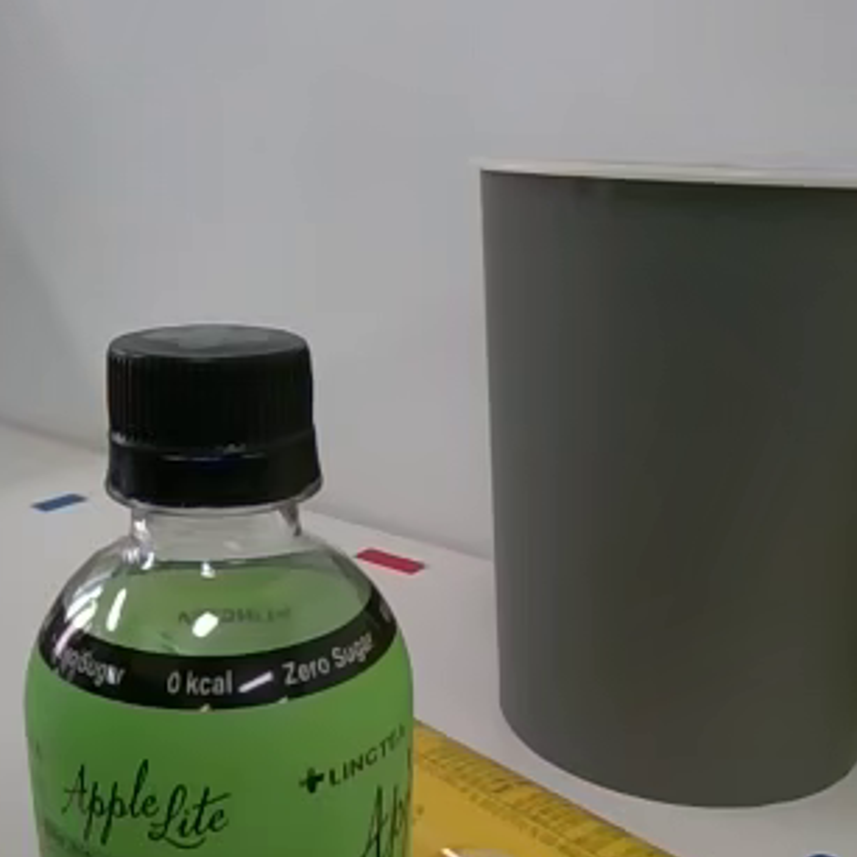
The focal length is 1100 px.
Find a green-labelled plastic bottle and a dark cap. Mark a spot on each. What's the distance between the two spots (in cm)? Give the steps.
Green-labelled plastic bottle: pixel (221, 743), depth ~ 15.3 cm
Dark cap: pixel (177, 417), depth ~ 15.0 cm
Offset across the image ~ 4.6 cm
Depth offset = 15.3 - 15.0 = 0.3 cm
Distance = sqrt(offset across the image**2 + depth offset**2) = sqrt(4.6**2 + 0.3**2) = 4.6 cm
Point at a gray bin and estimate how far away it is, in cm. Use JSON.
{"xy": [721, 473], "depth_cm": 36.3}
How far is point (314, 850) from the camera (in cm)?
16.3
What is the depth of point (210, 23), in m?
0.67
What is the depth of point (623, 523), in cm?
38.4
